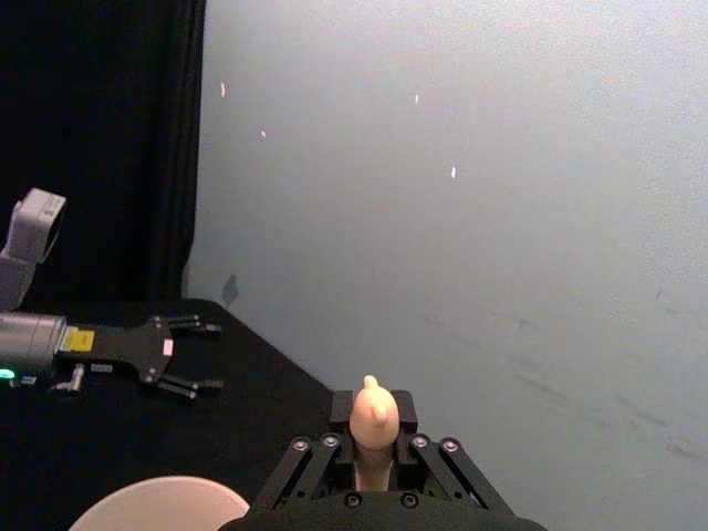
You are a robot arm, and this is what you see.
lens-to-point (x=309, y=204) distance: 0.719 metres
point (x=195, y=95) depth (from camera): 0.979 metres
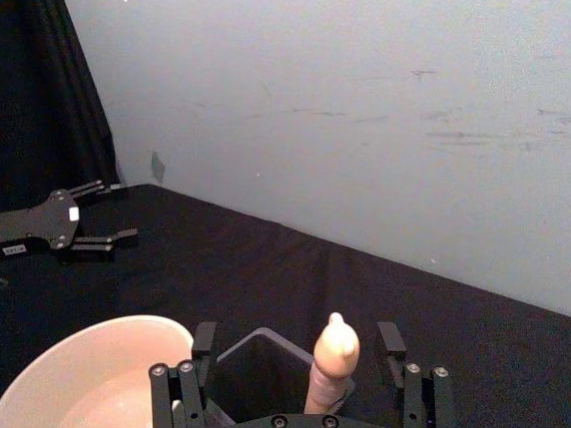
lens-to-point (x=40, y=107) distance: 0.891 metres
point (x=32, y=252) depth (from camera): 0.369 metres
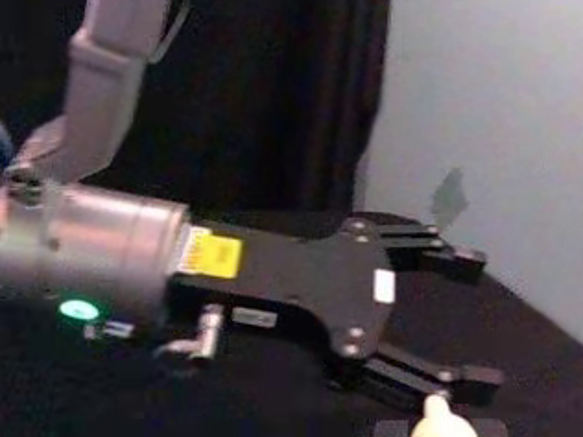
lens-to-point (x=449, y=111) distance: 0.796 metres
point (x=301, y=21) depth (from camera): 0.940 metres
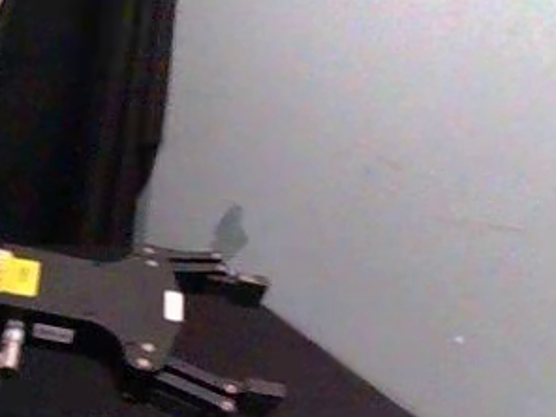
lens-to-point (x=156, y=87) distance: 0.970 metres
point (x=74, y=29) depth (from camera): 0.934 metres
